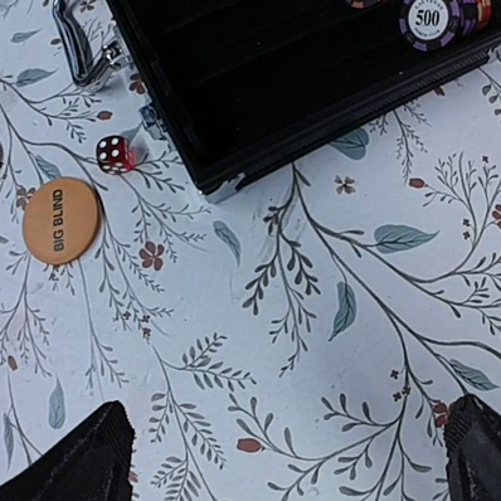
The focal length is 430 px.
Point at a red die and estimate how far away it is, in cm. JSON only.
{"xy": [115, 155], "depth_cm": 20.7}
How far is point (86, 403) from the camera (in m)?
0.181
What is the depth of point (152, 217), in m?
0.211
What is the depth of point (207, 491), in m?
0.168
